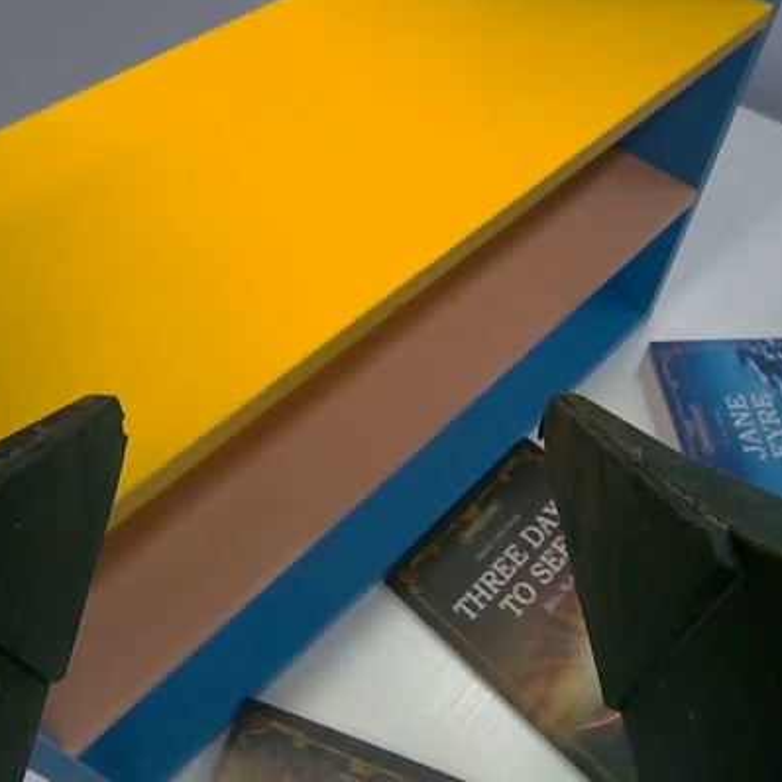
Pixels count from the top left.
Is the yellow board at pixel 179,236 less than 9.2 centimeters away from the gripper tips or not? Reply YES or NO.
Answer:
NO
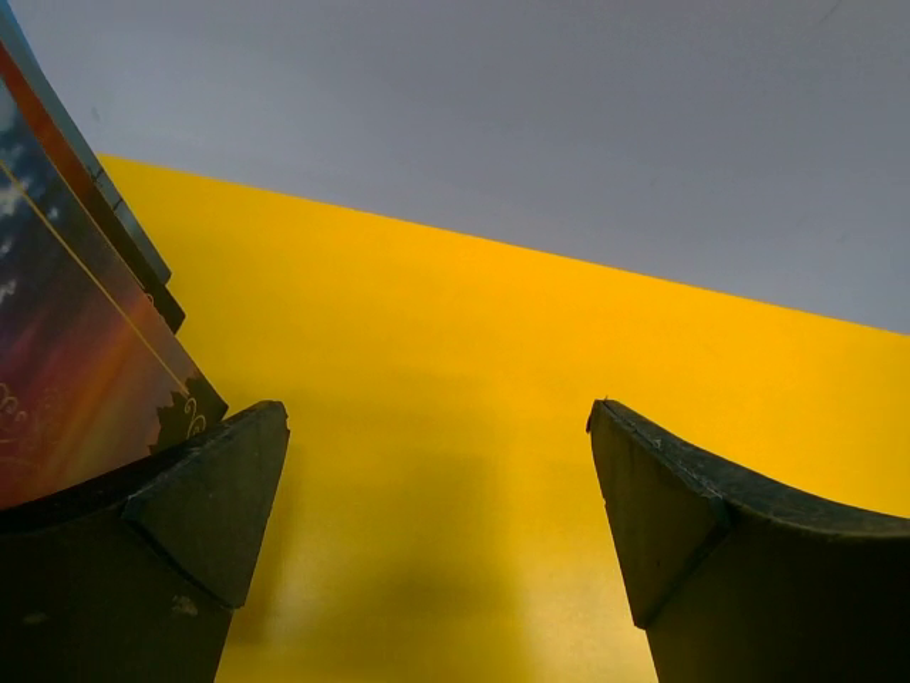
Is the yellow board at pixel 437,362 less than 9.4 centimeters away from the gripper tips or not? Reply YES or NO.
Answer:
YES
